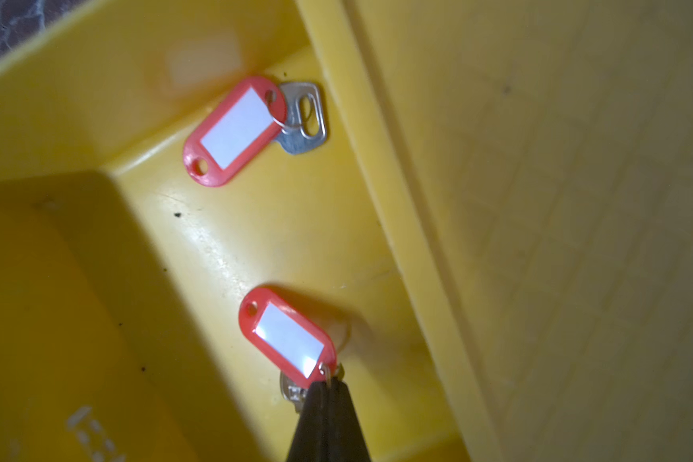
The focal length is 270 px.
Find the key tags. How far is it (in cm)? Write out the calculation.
Location: (238, 132)
Edge pixels: (191, 176), (278, 89)
Size in pixels = √((278 − 191)² + (176 − 89)²) = 123 px
Actual size ≈ 4.9 cm
Depth = focal length × actual size ÷ size in pixels = 270 × 4.9 ÷ 123 = 10.8 cm
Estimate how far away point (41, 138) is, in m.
0.079
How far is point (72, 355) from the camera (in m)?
0.105
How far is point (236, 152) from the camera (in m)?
0.109
